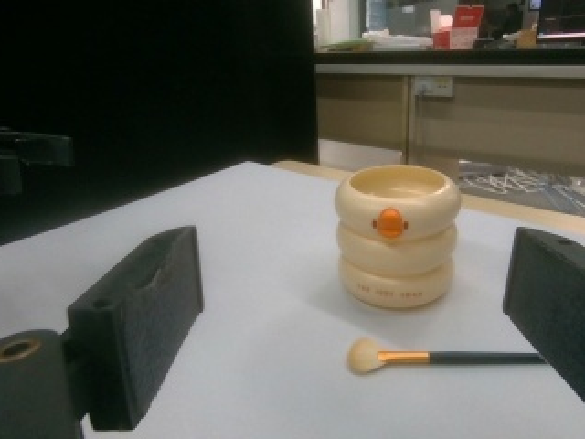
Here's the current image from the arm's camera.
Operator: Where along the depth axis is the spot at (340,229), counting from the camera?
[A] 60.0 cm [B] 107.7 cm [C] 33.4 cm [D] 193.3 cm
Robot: [C]
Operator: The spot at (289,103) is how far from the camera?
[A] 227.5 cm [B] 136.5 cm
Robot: [B]
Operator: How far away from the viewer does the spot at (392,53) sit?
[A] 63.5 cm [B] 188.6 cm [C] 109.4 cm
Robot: [B]
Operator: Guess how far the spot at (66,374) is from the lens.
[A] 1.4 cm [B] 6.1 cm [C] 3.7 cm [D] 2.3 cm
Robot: [B]
